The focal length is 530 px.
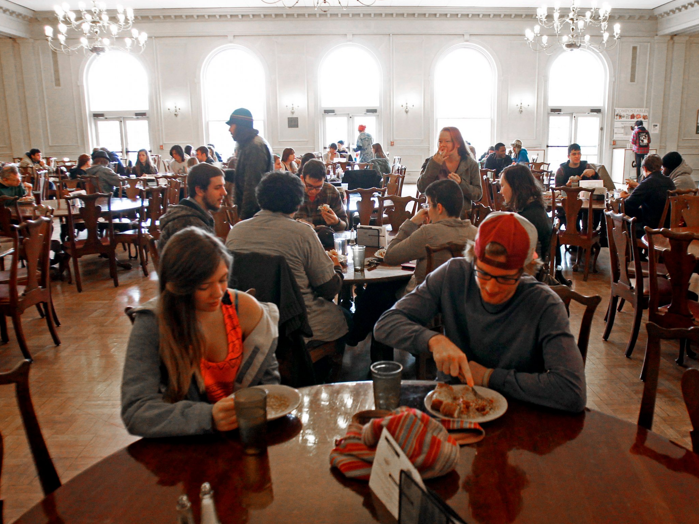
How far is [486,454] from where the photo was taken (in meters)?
1.13

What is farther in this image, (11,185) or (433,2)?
(433,2)

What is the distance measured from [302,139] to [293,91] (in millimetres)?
1216

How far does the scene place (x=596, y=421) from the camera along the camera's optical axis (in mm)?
1273

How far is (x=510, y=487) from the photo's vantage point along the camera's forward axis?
1.02m

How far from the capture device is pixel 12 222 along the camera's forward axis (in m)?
5.42

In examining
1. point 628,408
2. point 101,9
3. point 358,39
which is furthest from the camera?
point 358,39

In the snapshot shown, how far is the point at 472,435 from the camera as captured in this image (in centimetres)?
119

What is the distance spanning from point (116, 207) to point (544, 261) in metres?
4.57

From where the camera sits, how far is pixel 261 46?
1343 cm

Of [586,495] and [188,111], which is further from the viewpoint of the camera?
[188,111]

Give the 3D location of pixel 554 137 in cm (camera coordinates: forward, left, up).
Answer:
(1441, -554, 337)

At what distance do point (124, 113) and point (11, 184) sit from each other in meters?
9.08

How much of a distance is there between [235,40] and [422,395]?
13.7m

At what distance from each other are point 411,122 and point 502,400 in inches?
522

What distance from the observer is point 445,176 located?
4.42 m

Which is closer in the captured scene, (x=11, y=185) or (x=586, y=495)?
(x=586, y=495)

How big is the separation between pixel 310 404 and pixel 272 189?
1.37m

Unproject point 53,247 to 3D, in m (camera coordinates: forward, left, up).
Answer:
(5.76, 3.24, 0.16)

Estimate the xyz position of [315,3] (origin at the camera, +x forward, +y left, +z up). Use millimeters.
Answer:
(12335, 805, 6025)

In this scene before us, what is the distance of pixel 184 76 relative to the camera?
44.4ft

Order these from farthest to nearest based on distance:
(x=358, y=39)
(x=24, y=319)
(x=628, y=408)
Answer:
(x=358, y=39), (x=24, y=319), (x=628, y=408)

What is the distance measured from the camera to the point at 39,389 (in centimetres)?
314
